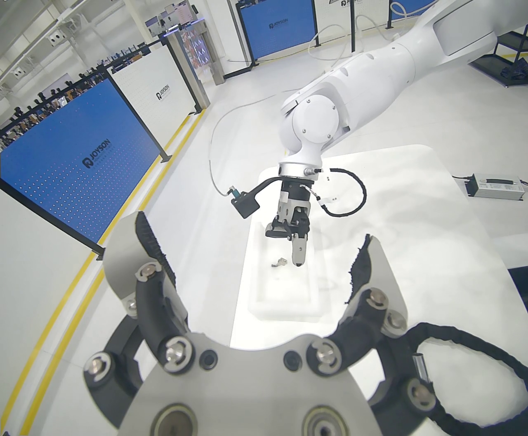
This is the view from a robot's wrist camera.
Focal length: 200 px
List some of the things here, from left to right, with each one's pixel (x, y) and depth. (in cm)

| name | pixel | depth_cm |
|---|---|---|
| blue partition panel | [81, 163] | 170.9 |
| small metal part | [98, 366] | 6.3 |
| small metal part | [131, 305] | 8.1 |
| small metal part | [147, 270] | 8.4 |
| white partition panel | [153, 84] | 259.8 |
| small metal part | [178, 420] | 4.9 |
| small metal part | [179, 350] | 6.1 |
| small metal part | [208, 360] | 6.2 |
| blue partition panel | [272, 26] | 385.4 |
| small metal part | [292, 361] | 6.1 |
| small metal part | [321, 420] | 4.9 |
| small metal part | [328, 354] | 5.9 |
| small metal part | [377, 299] | 7.9 |
| small metal part | [420, 396] | 5.7 |

